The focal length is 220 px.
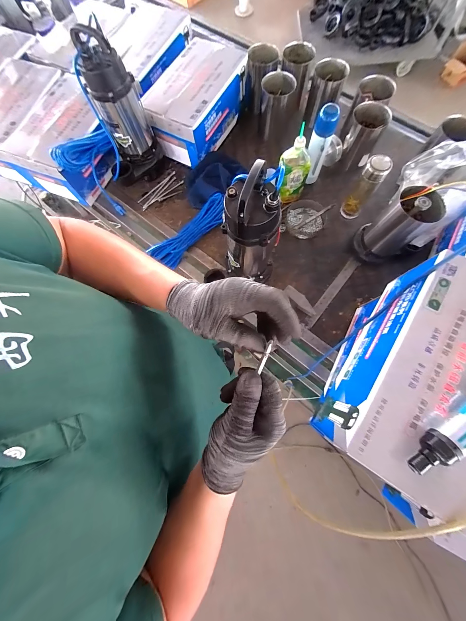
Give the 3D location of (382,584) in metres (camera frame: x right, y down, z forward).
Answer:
(0.715, 1.310, 1.054)

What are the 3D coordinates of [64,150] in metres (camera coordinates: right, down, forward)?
(-0.518, -0.493, 0.680)

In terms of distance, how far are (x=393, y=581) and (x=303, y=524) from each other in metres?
0.475

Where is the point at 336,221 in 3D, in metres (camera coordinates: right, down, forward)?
(0.382, -0.328, 0.818)

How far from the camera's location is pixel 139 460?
0.234 meters

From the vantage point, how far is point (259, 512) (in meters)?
1.617

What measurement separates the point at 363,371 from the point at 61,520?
0.459m

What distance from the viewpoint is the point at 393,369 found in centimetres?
35.9

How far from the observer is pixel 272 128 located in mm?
893

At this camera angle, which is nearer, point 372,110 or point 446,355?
point 446,355

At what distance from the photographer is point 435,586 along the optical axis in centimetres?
104.6

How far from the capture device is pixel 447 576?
107.6 centimetres

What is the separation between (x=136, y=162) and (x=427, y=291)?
3.155ft

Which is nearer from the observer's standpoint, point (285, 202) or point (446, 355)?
point (446, 355)

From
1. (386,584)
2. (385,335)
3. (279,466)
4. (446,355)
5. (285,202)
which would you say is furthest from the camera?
(279,466)

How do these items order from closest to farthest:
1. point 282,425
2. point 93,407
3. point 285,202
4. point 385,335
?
point 93,407
point 282,425
point 385,335
point 285,202

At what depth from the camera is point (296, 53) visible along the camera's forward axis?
826 mm

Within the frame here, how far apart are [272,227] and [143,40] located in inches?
41.15

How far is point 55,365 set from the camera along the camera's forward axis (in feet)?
0.649

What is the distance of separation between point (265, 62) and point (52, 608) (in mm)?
1365

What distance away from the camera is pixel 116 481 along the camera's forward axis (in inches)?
8.11

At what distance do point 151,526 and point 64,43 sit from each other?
1.583 metres

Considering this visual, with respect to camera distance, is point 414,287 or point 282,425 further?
point 414,287
